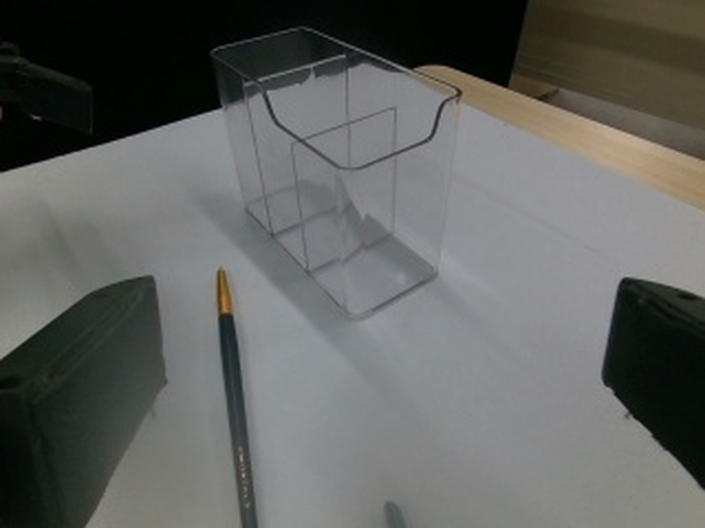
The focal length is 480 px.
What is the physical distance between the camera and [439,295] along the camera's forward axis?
251mm

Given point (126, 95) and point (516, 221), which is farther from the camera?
point (126, 95)

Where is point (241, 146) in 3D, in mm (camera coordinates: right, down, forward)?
(-63, -67, 270)

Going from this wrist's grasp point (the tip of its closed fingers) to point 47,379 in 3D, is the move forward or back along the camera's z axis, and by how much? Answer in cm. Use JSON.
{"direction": "back", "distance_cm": 5.6}

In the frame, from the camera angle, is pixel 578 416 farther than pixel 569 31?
No

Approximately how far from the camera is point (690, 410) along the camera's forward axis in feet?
0.240

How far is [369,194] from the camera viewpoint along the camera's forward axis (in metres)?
0.195

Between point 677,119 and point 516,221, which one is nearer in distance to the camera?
point 516,221

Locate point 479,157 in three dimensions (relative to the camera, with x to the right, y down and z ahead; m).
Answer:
(0.092, -0.078, 0.353)

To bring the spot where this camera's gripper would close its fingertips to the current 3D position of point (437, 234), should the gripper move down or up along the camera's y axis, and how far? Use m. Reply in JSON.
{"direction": "up", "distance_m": 0.021}

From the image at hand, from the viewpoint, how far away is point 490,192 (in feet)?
1.046

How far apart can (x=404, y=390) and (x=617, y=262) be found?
14.5cm

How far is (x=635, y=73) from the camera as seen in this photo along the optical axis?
4.129ft

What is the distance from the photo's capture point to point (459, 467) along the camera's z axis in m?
0.183

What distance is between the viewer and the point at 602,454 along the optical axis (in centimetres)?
18.4

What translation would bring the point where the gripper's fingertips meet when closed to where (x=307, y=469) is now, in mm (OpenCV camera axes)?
(-23, 73, 72)

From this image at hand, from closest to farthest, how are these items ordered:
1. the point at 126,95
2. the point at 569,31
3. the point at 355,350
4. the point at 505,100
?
the point at 355,350
the point at 505,100
the point at 126,95
the point at 569,31

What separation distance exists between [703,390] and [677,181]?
0.351m

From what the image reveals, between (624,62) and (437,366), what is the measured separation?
1374 millimetres

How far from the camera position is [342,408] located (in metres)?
0.204

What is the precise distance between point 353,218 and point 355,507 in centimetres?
11.0

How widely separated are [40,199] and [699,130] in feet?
4.675

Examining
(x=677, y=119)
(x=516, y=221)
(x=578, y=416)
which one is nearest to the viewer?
(x=578, y=416)

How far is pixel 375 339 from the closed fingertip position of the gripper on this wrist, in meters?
0.122

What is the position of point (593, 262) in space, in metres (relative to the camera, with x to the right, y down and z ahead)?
(0.131, -0.001, 0.264)

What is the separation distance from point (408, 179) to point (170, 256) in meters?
0.161

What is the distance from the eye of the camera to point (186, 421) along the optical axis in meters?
0.202
